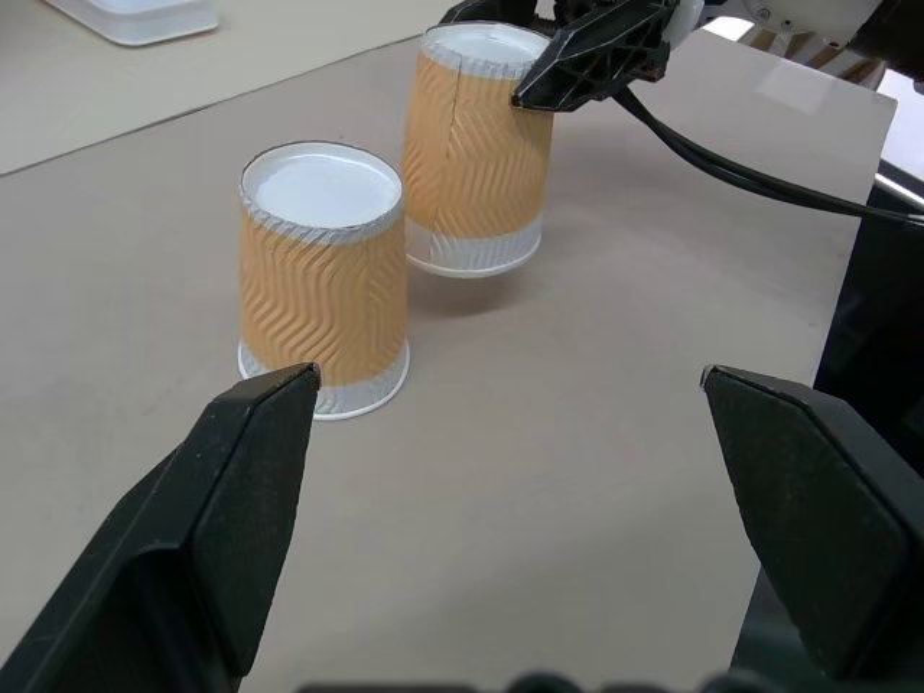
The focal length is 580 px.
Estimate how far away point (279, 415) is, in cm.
8.3
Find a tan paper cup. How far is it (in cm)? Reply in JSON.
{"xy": [322, 237], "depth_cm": 17.2}
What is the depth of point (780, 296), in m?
0.323
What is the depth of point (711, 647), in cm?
18.5
